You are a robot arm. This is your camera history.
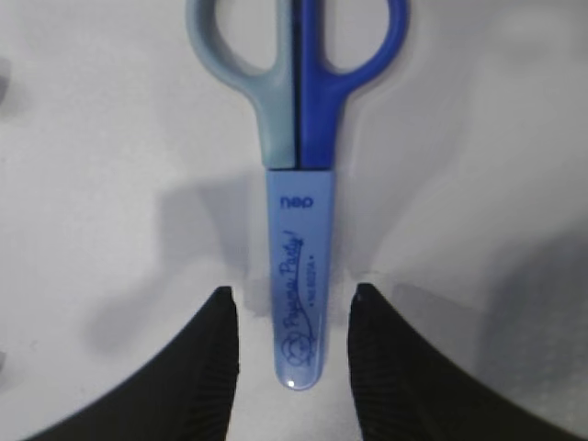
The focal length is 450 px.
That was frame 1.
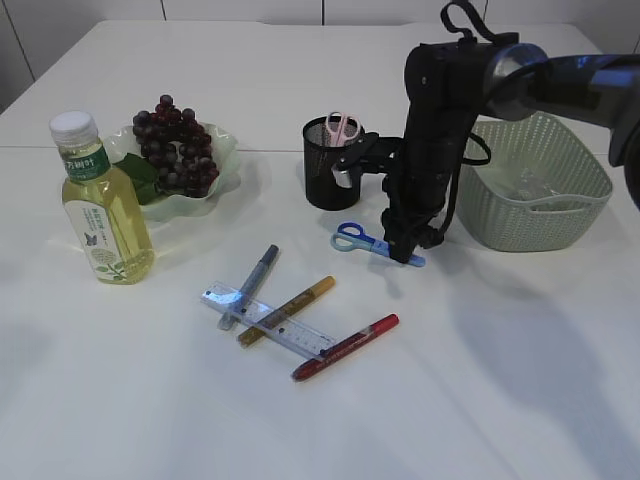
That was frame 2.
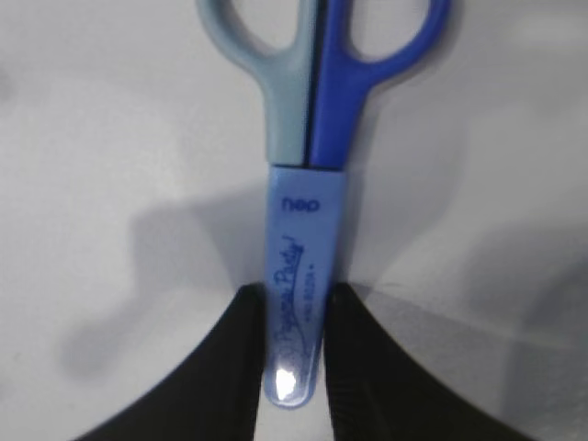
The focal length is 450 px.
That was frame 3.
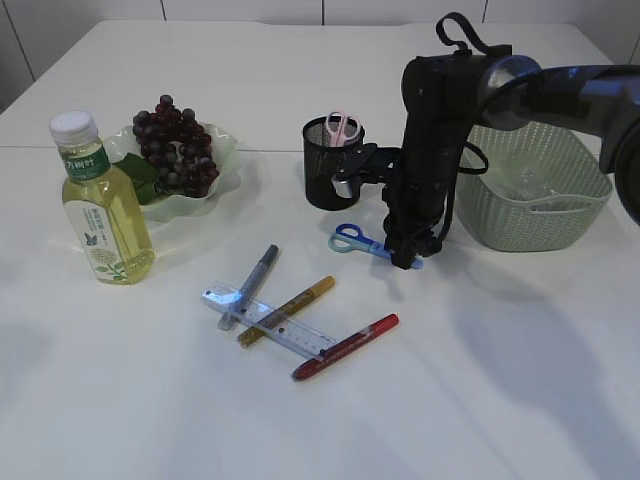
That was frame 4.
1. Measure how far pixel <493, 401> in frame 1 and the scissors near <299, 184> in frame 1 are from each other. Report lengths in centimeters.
6.8cm
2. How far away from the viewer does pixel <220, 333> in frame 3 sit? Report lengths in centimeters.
9.1cm
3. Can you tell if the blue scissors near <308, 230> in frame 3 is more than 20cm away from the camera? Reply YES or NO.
NO
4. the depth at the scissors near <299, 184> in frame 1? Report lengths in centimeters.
11.9cm
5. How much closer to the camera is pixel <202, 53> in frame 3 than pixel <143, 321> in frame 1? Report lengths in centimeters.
3.4cm
